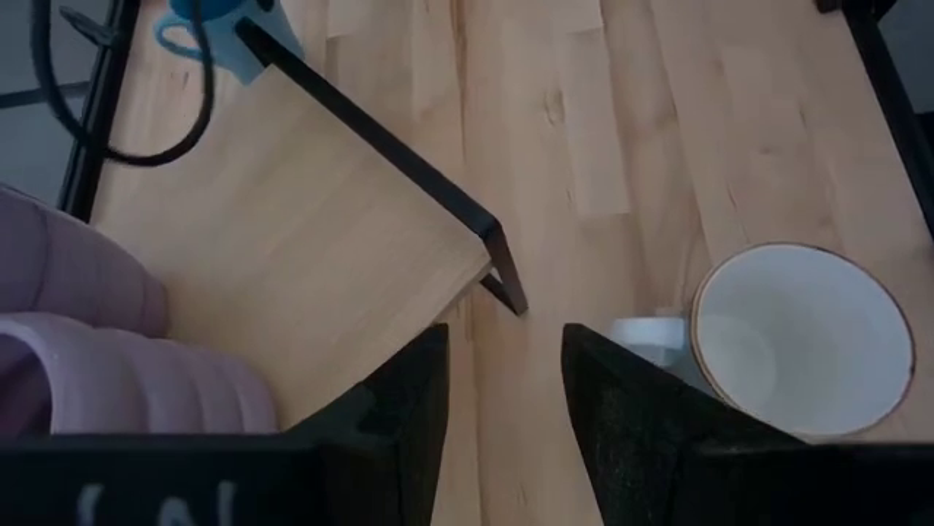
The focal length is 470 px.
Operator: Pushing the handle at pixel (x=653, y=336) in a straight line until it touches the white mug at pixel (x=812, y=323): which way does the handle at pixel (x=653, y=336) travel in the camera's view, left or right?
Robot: Right.
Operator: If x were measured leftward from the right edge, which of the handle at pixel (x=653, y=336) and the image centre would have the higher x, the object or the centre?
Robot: The centre.
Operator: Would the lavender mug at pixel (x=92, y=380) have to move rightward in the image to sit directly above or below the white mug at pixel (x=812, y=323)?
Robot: Yes.
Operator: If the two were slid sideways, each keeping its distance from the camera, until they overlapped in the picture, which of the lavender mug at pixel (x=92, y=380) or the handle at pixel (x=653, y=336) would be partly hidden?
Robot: The handle.
